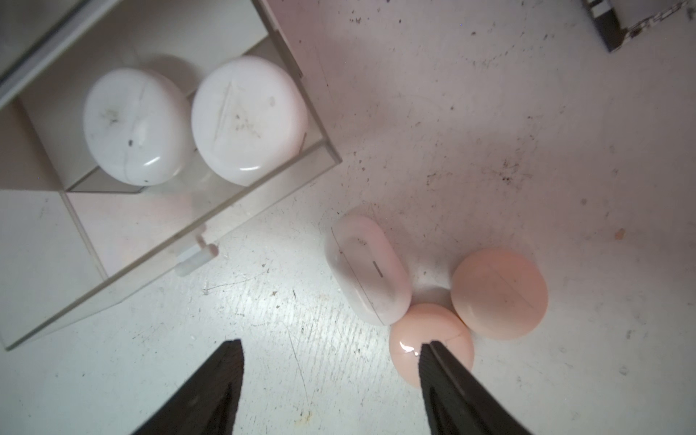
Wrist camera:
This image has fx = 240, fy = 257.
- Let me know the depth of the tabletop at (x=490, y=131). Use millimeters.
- Around 150 millimeters
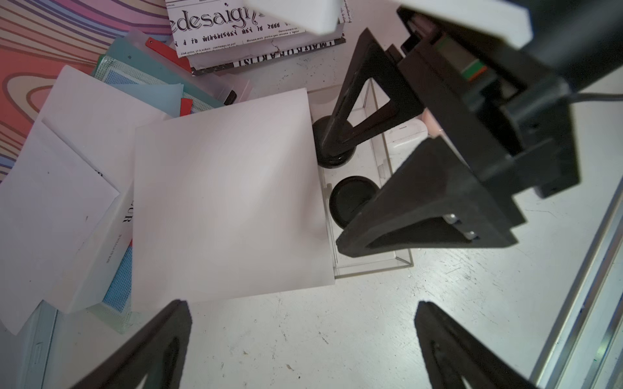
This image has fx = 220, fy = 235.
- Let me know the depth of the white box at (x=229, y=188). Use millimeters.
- Around 185 millimeters
